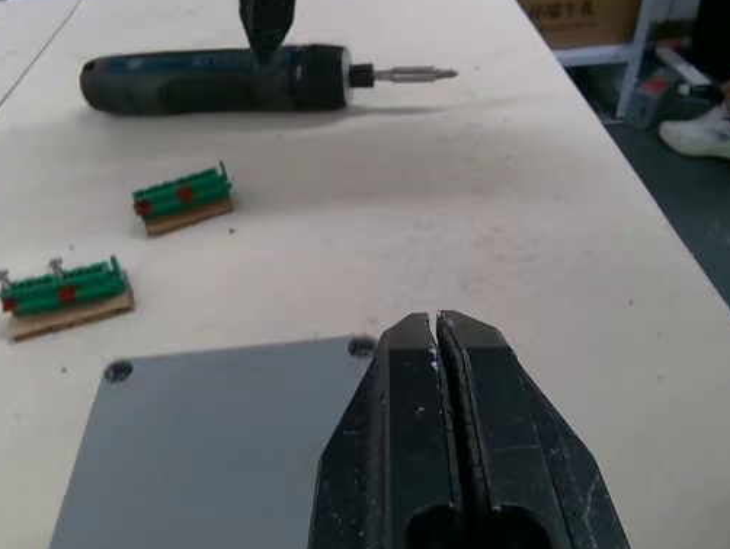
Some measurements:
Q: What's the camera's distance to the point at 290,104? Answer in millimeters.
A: 354 millimeters
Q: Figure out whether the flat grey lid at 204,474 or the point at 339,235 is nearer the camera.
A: The flat grey lid at 204,474
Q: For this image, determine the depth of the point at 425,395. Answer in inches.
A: 2.7 inches
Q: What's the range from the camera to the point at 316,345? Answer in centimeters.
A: 15.6 centimeters
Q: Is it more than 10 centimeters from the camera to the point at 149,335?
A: Yes
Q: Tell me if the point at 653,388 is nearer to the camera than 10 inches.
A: Yes
